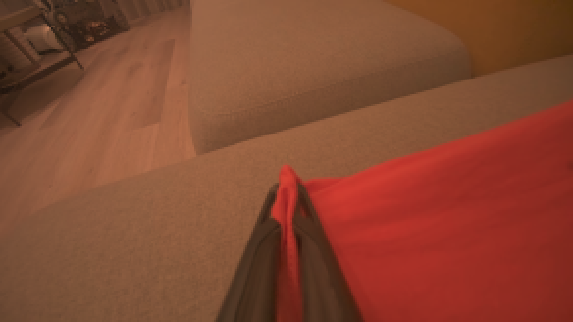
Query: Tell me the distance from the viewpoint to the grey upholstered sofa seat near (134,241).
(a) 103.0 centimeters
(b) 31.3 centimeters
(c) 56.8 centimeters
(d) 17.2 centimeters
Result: (d)
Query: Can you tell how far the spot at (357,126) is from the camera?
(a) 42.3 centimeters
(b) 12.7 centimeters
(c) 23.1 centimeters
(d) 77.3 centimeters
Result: (c)
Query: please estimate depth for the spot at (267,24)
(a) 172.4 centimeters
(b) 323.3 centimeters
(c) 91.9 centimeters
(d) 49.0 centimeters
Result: (d)
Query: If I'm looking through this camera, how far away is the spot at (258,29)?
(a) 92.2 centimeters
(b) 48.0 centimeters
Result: (b)
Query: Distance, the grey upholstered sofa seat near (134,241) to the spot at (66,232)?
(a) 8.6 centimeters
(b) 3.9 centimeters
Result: (a)
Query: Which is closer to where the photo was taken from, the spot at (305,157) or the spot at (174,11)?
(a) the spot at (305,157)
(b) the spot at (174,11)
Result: (a)
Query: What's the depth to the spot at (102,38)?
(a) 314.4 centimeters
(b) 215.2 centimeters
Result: (b)
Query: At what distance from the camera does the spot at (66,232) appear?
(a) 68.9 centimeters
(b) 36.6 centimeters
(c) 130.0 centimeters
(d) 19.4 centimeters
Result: (d)
